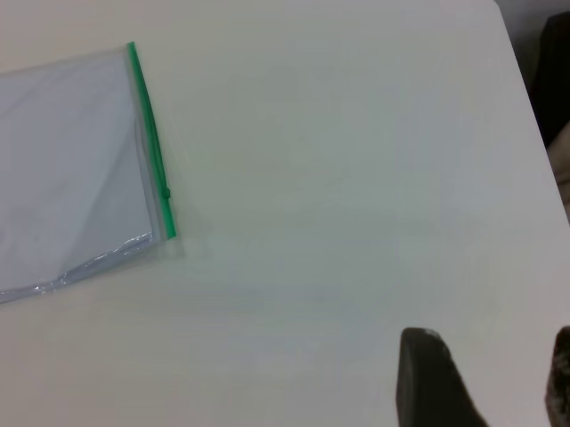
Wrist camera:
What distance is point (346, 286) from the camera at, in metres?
Roughly 0.495 m.
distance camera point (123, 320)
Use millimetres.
Roughly 486 mm.
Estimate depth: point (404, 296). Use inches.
Roughly 19.2 in.
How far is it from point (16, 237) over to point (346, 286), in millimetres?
Roughly 322 mm.
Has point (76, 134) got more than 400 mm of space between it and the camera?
Yes.
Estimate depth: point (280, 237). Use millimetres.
Roughly 525 mm.
